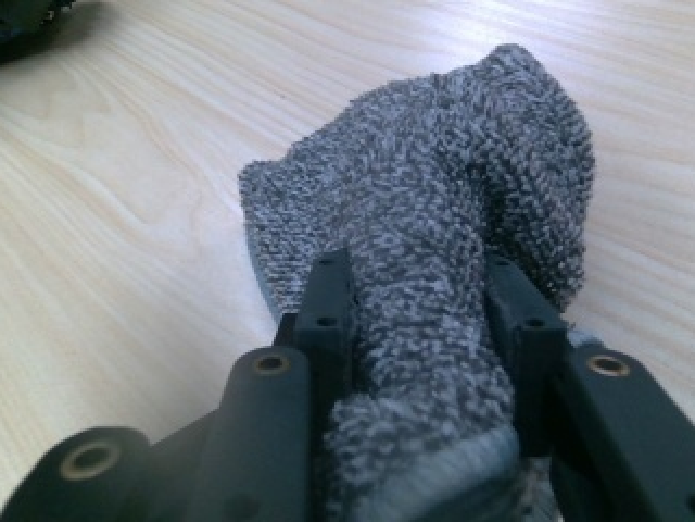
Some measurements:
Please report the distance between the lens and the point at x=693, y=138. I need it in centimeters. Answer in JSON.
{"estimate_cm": 15.7}

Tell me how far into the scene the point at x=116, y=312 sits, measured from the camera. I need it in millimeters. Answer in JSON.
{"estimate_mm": 167}

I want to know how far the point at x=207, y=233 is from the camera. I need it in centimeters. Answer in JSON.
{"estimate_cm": 17.9}

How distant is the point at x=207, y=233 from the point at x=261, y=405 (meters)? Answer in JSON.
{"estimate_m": 0.128}

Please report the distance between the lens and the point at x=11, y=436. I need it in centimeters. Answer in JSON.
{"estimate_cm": 14.9}

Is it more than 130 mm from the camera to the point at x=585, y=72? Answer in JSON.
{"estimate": true}

